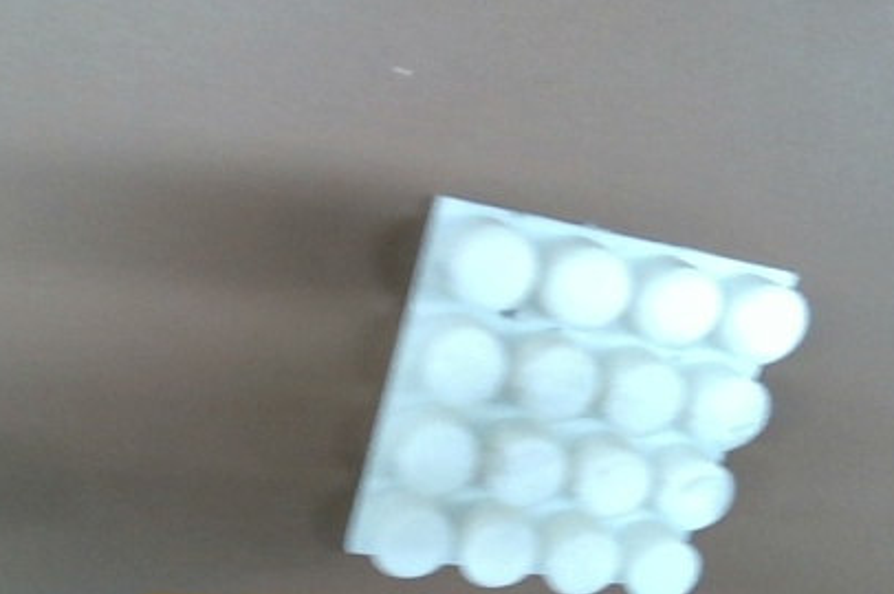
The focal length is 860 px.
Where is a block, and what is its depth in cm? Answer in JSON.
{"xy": [571, 394], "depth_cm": 27.3}
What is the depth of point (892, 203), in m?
0.287
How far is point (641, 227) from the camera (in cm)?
27.9
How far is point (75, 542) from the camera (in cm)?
29.5
